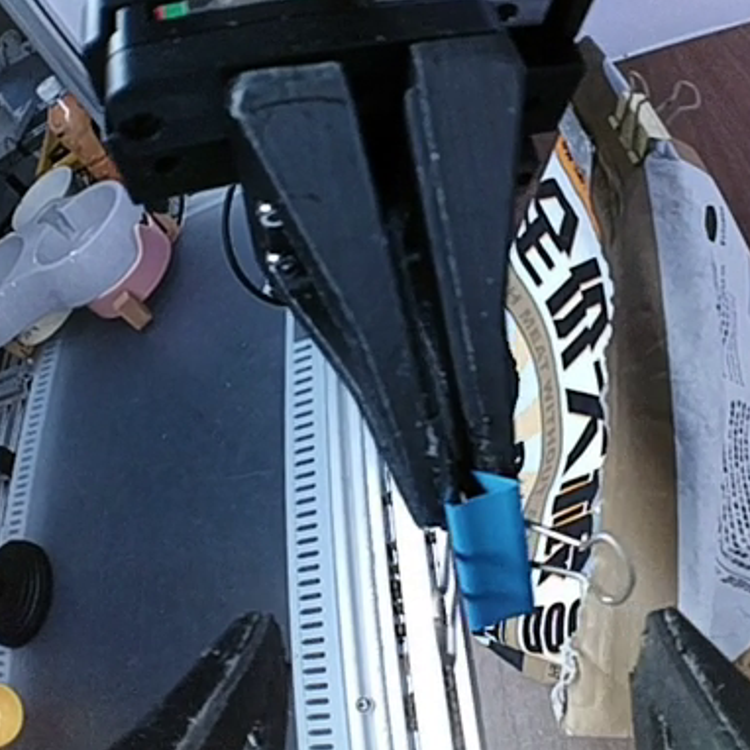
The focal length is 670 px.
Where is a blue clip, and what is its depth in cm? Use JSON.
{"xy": [487, 525], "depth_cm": 9.9}
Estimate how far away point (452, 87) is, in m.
0.11
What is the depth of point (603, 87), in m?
0.26
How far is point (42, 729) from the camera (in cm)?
42.1
